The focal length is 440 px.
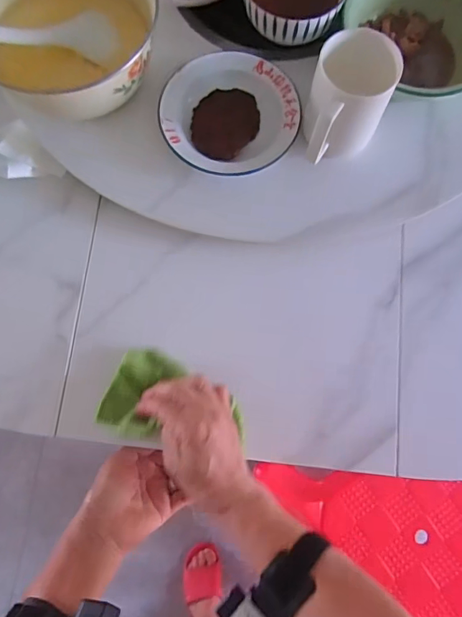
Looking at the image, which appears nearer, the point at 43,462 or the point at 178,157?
the point at 178,157

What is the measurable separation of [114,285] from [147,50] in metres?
0.249

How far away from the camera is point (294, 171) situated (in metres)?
0.481

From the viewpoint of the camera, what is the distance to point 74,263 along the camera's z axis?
0.505 metres

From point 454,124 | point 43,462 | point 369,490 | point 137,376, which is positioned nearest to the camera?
point 137,376

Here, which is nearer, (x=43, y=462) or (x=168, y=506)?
(x=168, y=506)

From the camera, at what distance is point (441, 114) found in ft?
1.720

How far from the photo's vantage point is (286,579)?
1.140ft

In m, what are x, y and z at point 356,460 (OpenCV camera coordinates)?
(0.132, 0.160, 0.463)

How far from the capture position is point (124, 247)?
19.87 inches

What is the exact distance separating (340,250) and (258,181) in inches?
4.74

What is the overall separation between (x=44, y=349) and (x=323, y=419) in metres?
0.313

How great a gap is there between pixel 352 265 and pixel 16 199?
0.395 metres

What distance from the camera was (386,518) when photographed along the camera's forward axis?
760mm

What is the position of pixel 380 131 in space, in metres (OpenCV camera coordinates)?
(0.171, -0.204, 0.505)

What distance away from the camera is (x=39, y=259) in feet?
1.655

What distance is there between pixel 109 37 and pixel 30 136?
0.144 metres

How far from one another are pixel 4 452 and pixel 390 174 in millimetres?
1173

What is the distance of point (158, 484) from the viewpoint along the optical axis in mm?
487

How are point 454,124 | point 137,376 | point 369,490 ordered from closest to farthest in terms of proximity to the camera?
point 137,376 → point 454,124 → point 369,490

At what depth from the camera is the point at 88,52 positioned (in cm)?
48.7

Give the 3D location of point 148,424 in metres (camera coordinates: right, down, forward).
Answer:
(-0.084, 0.118, 0.448)
